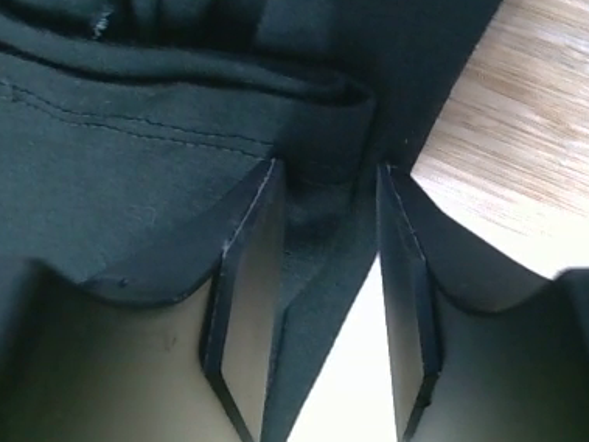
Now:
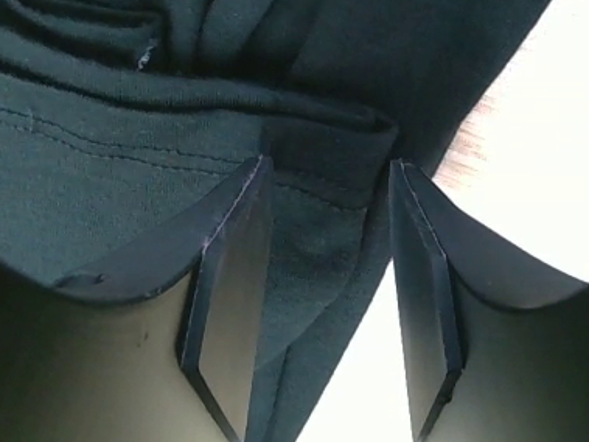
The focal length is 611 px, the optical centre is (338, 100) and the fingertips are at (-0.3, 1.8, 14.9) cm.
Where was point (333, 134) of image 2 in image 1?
[305, 109]
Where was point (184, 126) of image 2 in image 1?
[145, 98]
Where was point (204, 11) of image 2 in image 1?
out of view
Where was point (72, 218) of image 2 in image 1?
[66, 183]
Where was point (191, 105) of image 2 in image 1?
[149, 76]
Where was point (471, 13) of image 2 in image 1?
out of view
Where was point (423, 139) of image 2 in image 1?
[405, 109]
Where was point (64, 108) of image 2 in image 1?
[32, 77]
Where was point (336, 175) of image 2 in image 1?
[316, 152]
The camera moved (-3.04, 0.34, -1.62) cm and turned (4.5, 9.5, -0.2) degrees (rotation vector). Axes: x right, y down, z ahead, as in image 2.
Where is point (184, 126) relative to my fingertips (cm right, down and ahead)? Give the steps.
Same point in image 1: (145, 98)
Lens distortion: small
Corrected for the turn = (145, 98) rotated by (-4.5, -9.5, 0.2) degrees = (25, 147)
Disparity in x = 25 − 184 = -159 px
Pixels from centre = 25 − 338 = -313 px
Depth = (focal length × move right − pixels from centre × move ahead) ÷ disparity = (611 × (-3.04) − (-313) × (-1.62)) ÷ (-159) = (-1857.44 − 507.06) ÷ (-159) = -2364.5 ÷ (-159) = 14.9 cm
Right of the camera = (x − centre x) × depth ÷ focal length = (184 − 338) × 14.9 ÷ 611 = -3.8 cm
Down from the camera = (y − centre y) × depth ÷ focal length = (126 − 100) × 14.9 ÷ 611 = 0.6 cm
From the fingertips = (right, down, depth) − fingertips = (-3.8, 0.6, 14.9) − (-0.3, 1.8, 14.9) = (-3.5, -1.2, 0.0) cm
Would the fingertips close on that exact spot? maybe
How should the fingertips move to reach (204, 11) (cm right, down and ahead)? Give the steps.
Same point in image 1: out of view, so can't triangulate
Depth by eye ≈ 14.7 cm
Right of the camera = (x − centre x) × depth ÷ focal length = (204 − 338) × 14.7 ÷ 611 = -3.2 cm
Down from the camera = (y − centre y) × depth ÷ focal length = (11 − 100) × 14.7 ÷ 611 = -2.1 cm
From the fingertips = (right, down, depth) − fingertips = (-3.2, -2.1, 14.7) − (-0.3, 1.8, 14.9) = (-2.9, -3.9, -0.2) cm
Would the fingertips close on that exact spot? no
